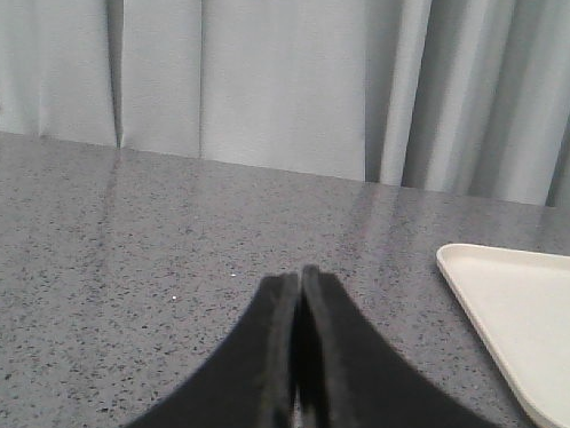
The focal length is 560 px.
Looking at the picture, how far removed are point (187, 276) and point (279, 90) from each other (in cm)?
30.7

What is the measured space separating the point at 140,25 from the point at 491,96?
0.40 meters

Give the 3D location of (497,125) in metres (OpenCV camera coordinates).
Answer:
(0.252, -0.105, 0.658)

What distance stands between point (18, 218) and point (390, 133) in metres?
0.39

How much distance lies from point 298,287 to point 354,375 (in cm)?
3.9

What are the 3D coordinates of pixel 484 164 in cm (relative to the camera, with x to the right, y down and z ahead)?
(24.3, -6.1, 67.6)

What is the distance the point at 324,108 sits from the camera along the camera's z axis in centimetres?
61.3

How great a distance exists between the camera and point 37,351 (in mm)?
277

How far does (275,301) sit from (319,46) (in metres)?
0.52

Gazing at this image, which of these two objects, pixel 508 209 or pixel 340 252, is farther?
pixel 508 209

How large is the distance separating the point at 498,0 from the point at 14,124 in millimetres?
546

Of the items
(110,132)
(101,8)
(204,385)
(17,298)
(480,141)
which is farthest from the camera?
(480,141)

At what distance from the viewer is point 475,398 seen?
0.29m

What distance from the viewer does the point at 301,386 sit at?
4.32 inches

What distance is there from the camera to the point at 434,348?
32.6 cm

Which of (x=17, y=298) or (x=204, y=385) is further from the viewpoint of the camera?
(x=17, y=298)

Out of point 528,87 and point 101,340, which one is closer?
point 101,340

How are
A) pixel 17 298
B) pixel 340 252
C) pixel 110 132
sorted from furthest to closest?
pixel 110 132, pixel 340 252, pixel 17 298

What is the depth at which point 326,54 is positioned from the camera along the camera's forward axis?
23.26 inches

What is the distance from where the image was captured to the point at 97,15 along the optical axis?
0.58 m

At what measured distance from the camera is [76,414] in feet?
0.79

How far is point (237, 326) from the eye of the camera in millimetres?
97

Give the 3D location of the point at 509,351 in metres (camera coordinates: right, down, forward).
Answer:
(0.131, 0.080, 0.330)
